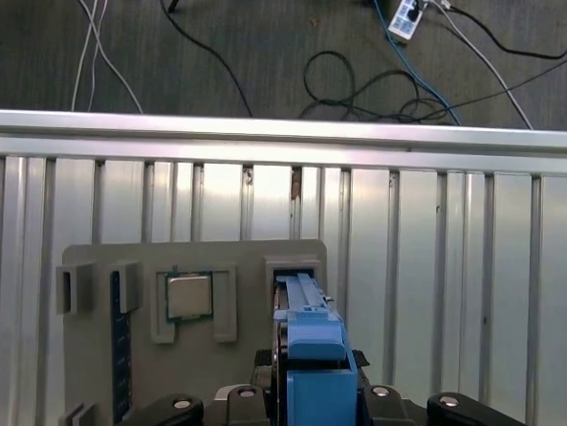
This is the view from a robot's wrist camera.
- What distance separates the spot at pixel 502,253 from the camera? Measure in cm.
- 31.3 centimeters
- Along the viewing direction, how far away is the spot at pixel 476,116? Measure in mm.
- 1188 millimeters
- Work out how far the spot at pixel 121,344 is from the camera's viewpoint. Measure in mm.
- 280 millimeters
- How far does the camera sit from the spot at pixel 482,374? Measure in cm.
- 30.9 centimeters
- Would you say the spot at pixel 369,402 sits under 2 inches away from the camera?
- no
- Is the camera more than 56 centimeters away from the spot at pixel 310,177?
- no
